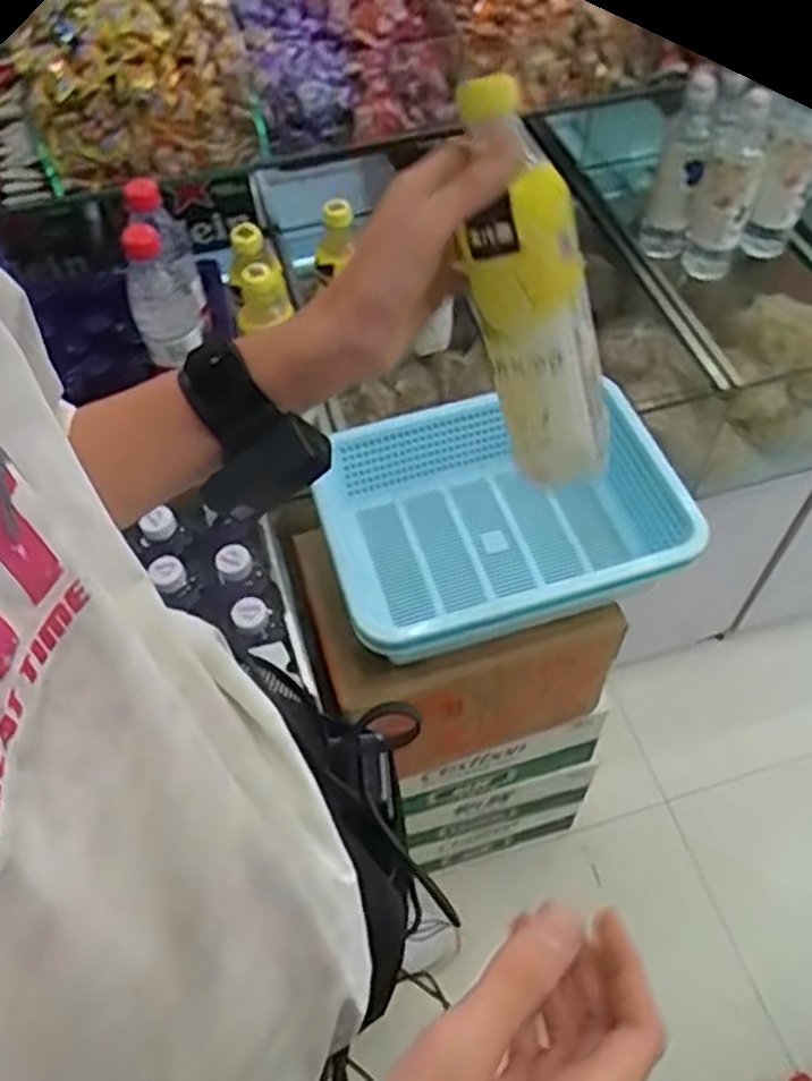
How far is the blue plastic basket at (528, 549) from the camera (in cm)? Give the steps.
Edges: (331, 562), (667, 459)
Real span: about 37.7 cm
Span in pixels = sqrt((667 - 331)^2 + (562 - 459)^2) = 351 px
Focal length: about 820 px
Distance = focal length * real span / span in pixels = 820 * 37.7 / 351 = 88.1 cm
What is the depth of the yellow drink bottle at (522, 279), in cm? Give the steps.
Edges: (483, 76), (567, 484)
Real span: about 24.1 cm
Span in pixels = sqrt((567 - 483)^2 + (484 - 76)^2) = 417 px
Distance = focal length * real span / span in pixels = 820 * 24.1 / 417 = 47.4 cm
